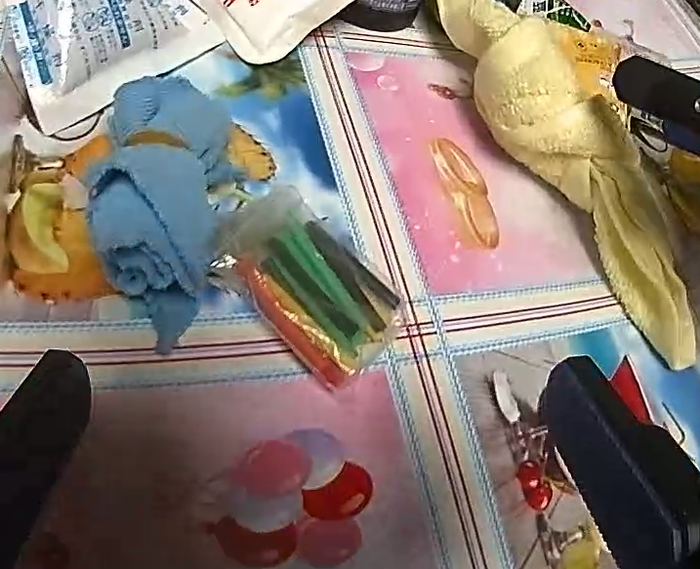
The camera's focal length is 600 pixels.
> In three-dimensional space, how far apart are the surface at [396, 114] and the surface at [277, 183] in millimeters? Answer in JSON.
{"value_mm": 69}
> How far from the surface at [428, 275] is the surface at [151, 465] in millimeters? Answer in JSON.
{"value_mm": 111}
> What distance is the surface at [396, 114] from the camera at in millimeters? Answer in JSON.
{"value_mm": 245}
> Estimate the real-world distance between the surface at [447, 388] and the surface at [471, 449]. Use millimeters. Answer in JSON.
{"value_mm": 21}
> which one is more distant the surface at [151, 465] or the surface at [447, 388]
Answer in JSON.
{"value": "surface at [447, 388]"}
